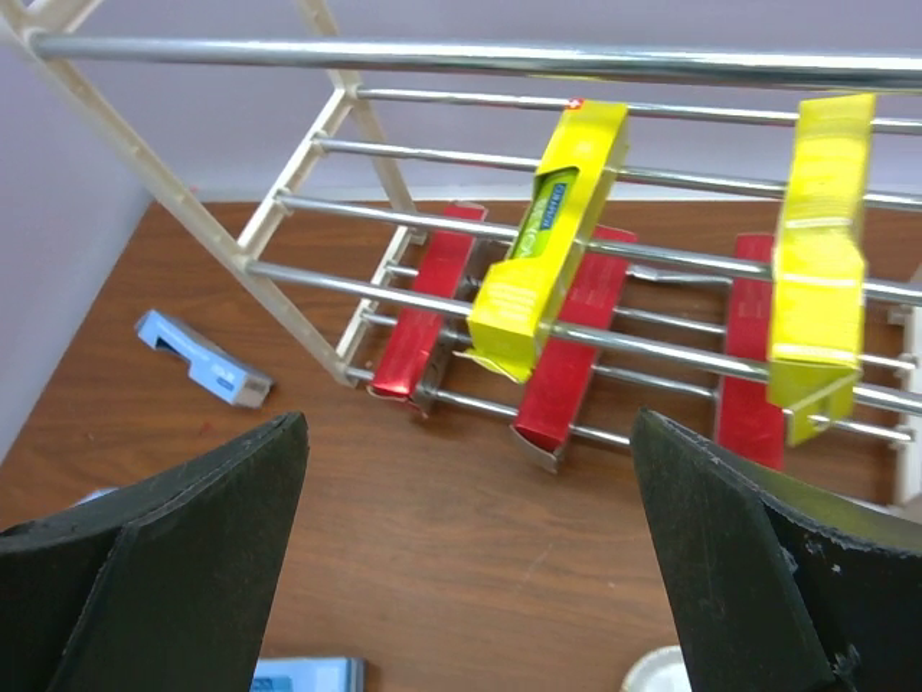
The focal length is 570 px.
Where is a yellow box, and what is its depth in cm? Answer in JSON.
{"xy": [523, 289], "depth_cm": 27.5}
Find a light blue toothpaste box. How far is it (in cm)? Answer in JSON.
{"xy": [216, 371], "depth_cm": 53.7}
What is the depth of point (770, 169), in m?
0.55
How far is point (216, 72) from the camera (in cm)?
58.9
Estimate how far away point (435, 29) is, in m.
0.50
